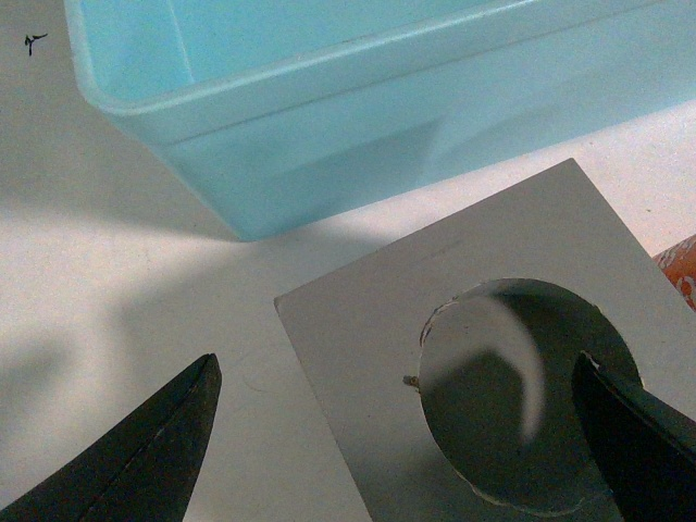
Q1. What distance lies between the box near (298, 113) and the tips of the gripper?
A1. 2.7 inches

